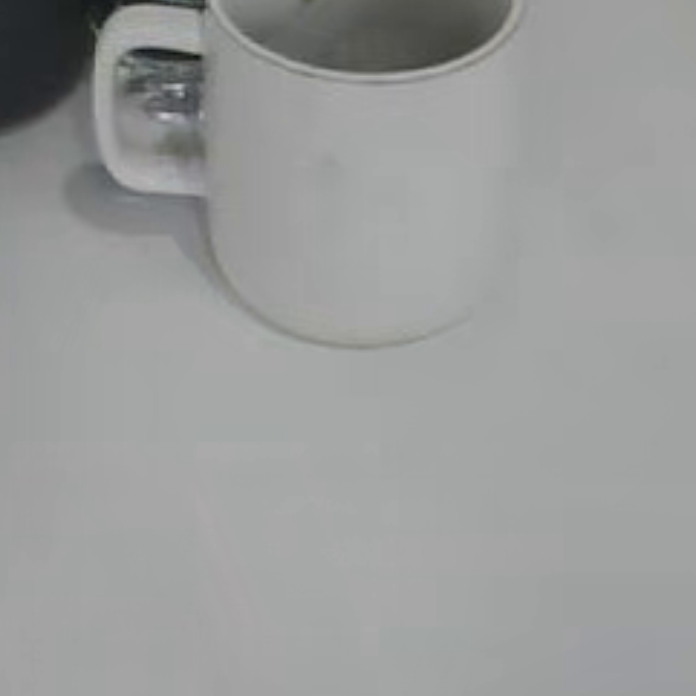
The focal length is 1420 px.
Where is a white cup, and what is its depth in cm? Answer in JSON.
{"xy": [350, 168], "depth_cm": 35.7}
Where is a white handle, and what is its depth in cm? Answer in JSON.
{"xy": [137, 30], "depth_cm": 37.5}
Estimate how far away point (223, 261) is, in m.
0.407
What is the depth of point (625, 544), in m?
0.358
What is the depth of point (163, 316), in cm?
40.6
